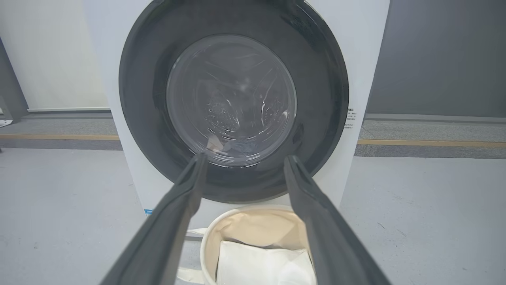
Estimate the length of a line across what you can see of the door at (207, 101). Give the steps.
Actual span ≈ 47.9 cm
Opposite edges: (121, 101), (348, 101)
Apparent span = 348 − 121 = 227 px
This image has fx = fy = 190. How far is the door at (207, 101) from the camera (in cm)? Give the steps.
Depth = focal length × actual span / apparent span = 190 × 47.9 / 227 = 40.1 cm
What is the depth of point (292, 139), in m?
0.45
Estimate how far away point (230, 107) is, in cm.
48.4
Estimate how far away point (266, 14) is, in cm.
33.4
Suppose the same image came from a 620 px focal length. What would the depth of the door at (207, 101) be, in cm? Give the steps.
Depth = focal length × actual span / apparent span = 620 × 47.9 / 227 = 130.8 cm
